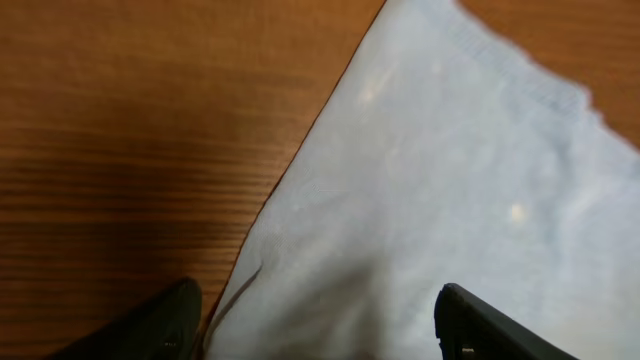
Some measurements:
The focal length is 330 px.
- Work out how far the spot at x=469, y=310 is from the camera's viewpoint. Roughly is fine.
- I'd say 76 millimeters.
- Am I right that the spot at x=591, y=306 is closer to the camera than the spot at x=307, y=99, or not? True or false?
- False
- What's the depth of the spot at x=152, y=319 in this frame? Roughly is fine.
- Roughly 69 millimeters.
- How far into the scene is the spot at x=567, y=130, counting from the camera? Roughly is fine.
- 163 millimeters or so.
- What's the depth of the spot at x=164, y=310 in this frame? Roughly is fine.
- Maybe 74 millimeters.
- Estimate the distance between the camera and the spot at x=339, y=217. Roughly is fine.
- I'd estimate 129 millimeters.
